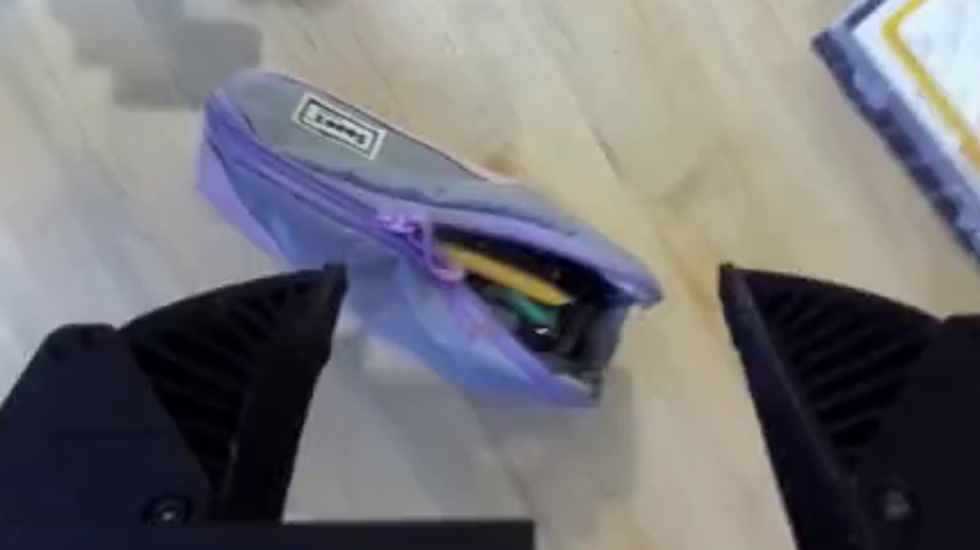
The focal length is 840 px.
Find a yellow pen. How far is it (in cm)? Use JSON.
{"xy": [476, 261], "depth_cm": 36.9}
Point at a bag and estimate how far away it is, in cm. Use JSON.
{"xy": [327, 185], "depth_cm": 33.1}
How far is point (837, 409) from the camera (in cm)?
13.3
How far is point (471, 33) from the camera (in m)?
0.45
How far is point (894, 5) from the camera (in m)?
0.48
